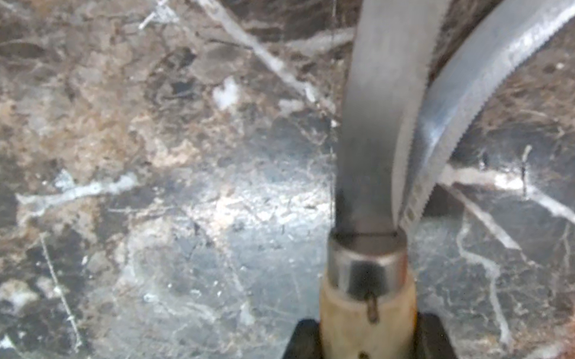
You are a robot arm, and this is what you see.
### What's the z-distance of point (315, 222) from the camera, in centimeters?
12.9 centimeters.

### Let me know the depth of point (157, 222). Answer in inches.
5.6 inches.

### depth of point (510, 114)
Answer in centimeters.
9.9 centimeters.

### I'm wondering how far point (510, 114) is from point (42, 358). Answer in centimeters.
18.7 centimeters.

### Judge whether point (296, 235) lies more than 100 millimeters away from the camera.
Yes.

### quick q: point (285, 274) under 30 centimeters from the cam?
Yes.

